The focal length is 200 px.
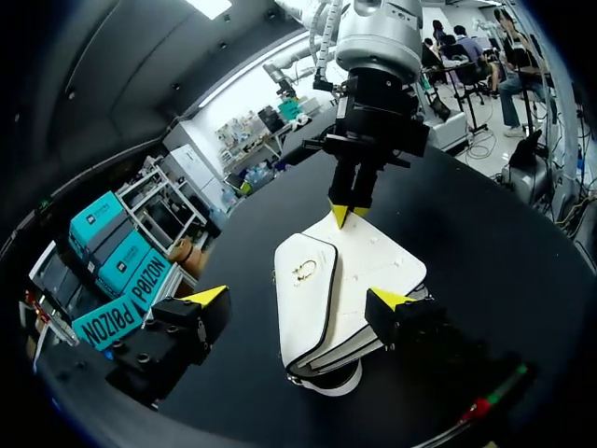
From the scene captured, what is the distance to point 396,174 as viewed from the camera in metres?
0.332

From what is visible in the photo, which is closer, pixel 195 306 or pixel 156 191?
pixel 195 306

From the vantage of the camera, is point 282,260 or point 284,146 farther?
point 284,146

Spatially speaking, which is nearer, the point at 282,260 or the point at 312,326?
the point at 312,326

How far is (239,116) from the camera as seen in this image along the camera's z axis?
4.740 m

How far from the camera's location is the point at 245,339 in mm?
248

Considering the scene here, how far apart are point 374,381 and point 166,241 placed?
3.322 meters

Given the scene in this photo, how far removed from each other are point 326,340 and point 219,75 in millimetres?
5715

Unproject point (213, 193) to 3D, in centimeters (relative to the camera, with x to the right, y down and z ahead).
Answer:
(-202.9, -67.2, 437.6)

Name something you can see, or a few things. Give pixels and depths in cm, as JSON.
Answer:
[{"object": "bag", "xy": [318, 307], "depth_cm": 15.3}]

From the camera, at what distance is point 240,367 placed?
0.688 ft

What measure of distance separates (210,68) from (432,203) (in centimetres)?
572.3

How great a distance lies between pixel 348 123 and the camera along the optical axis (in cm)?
17.3

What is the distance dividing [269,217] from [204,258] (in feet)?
2.577

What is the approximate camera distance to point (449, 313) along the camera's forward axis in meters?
0.126

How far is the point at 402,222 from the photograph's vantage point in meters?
0.244

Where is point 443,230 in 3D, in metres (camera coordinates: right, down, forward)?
(0.175, 0.010, 0.191)

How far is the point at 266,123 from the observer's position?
4.518 metres
